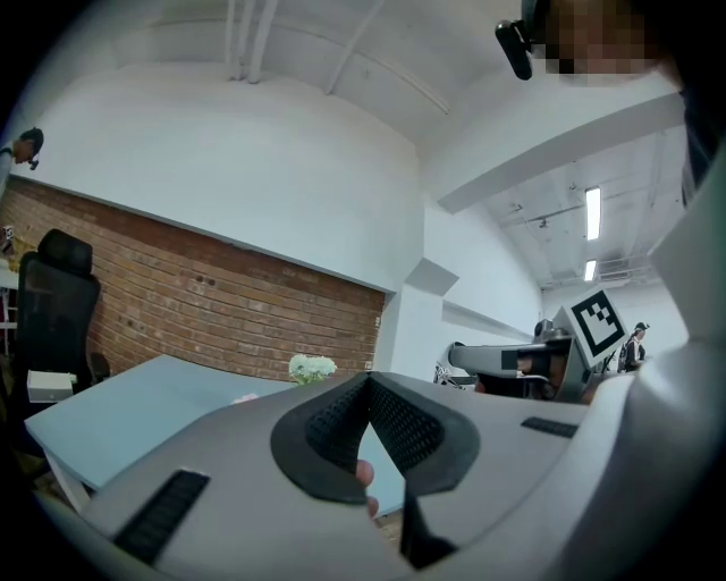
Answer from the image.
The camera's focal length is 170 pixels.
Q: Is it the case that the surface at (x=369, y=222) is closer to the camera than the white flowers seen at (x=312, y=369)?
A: nope
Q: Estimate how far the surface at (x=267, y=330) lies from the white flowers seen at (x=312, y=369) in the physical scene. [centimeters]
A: The distance from the white flowers seen at (x=312, y=369) to the surface at (x=267, y=330) is 53.9 centimeters.
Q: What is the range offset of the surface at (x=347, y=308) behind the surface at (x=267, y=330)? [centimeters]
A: From the viewpoint, the surface at (x=347, y=308) is farther than the surface at (x=267, y=330) by approximately 24.8 centimeters.
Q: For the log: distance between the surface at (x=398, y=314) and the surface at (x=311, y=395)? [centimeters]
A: As the crow flies, the surface at (x=398, y=314) to the surface at (x=311, y=395) is 100.9 centimeters.
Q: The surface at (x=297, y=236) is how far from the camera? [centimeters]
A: Looking through the camera, the surface at (x=297, y=236) is about 85.1 centimeters away.
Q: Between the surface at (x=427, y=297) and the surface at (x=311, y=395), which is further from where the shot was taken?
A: When the surface at (x=311, y=395) and the surface at (x=427, y=297) are compared by camera distance, the farther is the surface at (x=427, y=297).
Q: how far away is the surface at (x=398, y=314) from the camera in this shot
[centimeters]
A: As far as I can tell, the surface at (x=398, y=314) is 104.9 centimeters from the camera.
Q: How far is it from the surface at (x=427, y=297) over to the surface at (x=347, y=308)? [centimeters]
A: In the real scene, the surface at (x=427, y=297) and the surface at (x=347, y=308) are separated by 55.8 centimeters, point to point.
